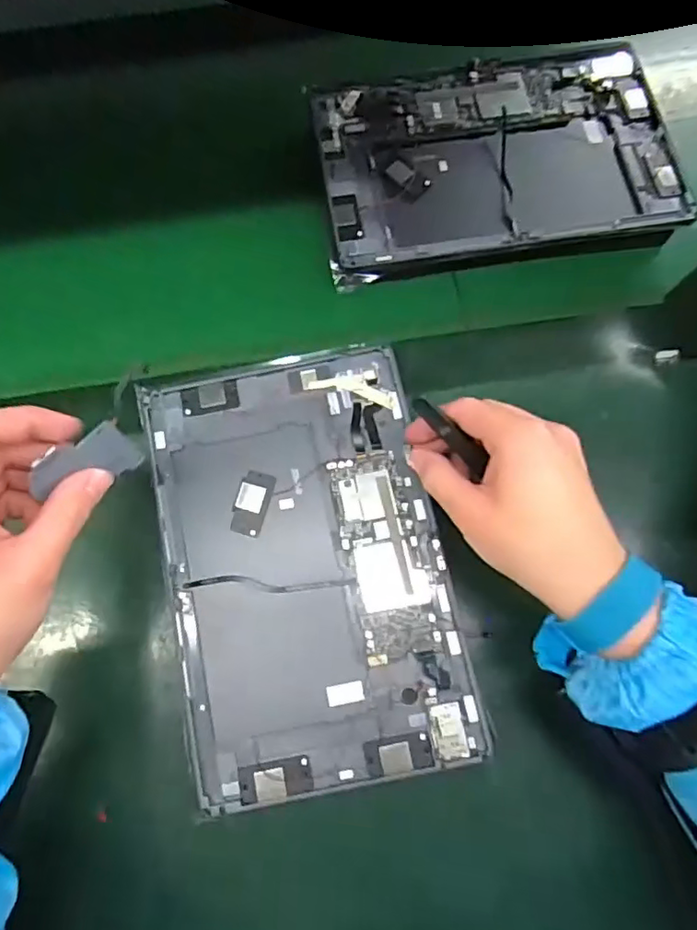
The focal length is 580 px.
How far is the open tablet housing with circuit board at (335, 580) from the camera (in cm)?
35.6
